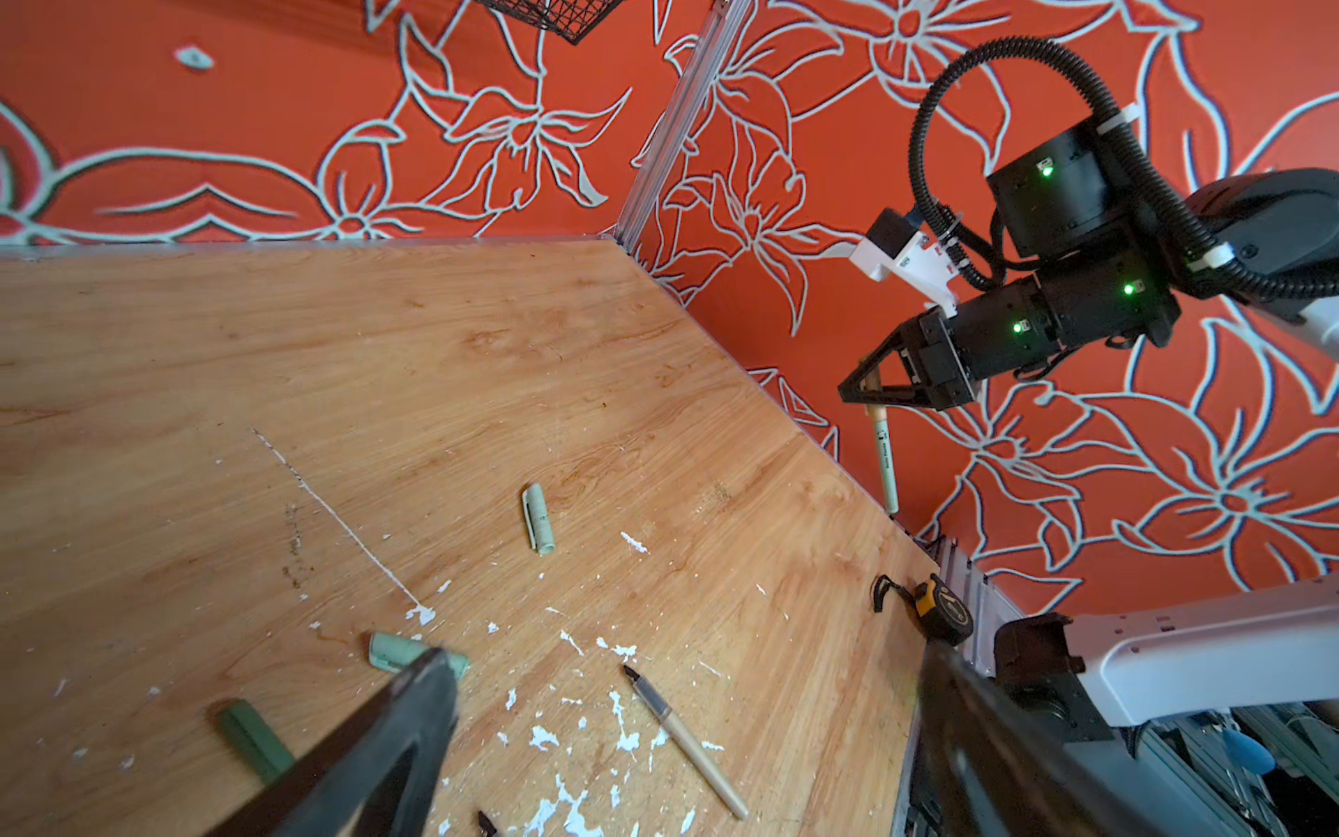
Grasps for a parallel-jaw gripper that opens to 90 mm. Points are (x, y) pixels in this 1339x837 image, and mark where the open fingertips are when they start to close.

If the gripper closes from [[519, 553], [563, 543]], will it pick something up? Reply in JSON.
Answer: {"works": true}

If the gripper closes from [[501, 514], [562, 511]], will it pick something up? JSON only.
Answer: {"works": true}

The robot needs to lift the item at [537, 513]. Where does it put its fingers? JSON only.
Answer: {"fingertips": [[524, 484], [547, 562]]}

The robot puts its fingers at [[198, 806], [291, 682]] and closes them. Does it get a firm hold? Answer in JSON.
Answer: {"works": false, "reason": "slips"}

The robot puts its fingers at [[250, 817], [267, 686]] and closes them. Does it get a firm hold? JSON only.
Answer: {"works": false, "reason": "slips"}

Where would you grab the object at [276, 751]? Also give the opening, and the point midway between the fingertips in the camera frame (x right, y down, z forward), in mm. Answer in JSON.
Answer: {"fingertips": [[205, 773], [291, 704]], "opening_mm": 35, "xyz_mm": [-216, 157, 236]}

